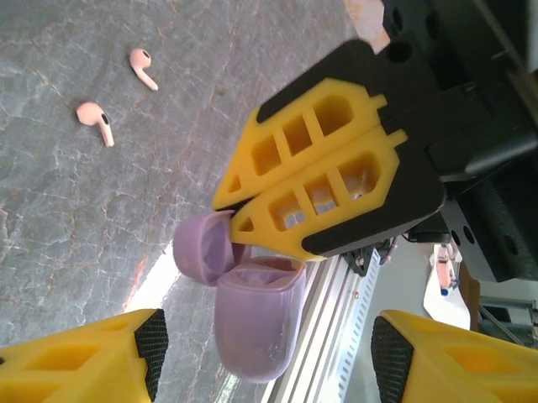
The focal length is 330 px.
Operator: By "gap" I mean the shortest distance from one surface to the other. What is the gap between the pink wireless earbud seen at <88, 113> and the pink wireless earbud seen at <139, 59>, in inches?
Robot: about 1.9 inches
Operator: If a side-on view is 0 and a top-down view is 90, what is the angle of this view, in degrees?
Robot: about 42 degrees
